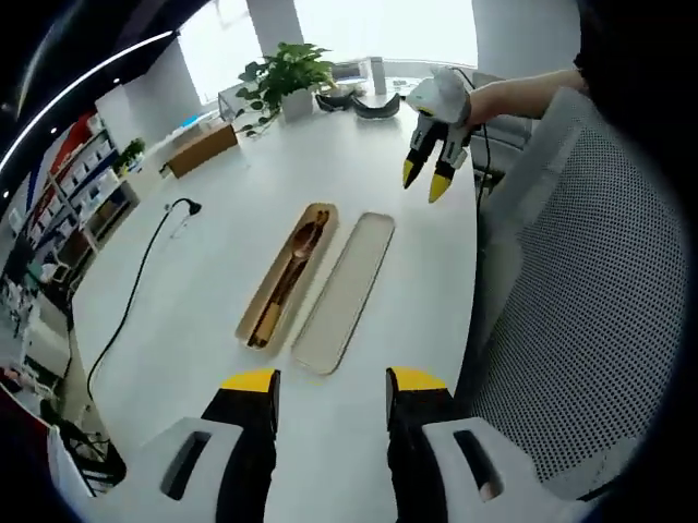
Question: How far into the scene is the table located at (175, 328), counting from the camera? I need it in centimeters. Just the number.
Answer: 29

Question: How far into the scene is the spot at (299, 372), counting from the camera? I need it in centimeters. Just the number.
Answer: 23

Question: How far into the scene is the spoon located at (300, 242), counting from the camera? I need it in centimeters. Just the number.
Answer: 31

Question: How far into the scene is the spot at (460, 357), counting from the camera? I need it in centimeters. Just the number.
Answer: 20

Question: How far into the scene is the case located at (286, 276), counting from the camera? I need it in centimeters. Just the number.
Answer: 30

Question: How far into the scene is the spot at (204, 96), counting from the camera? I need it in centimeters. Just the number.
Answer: 271

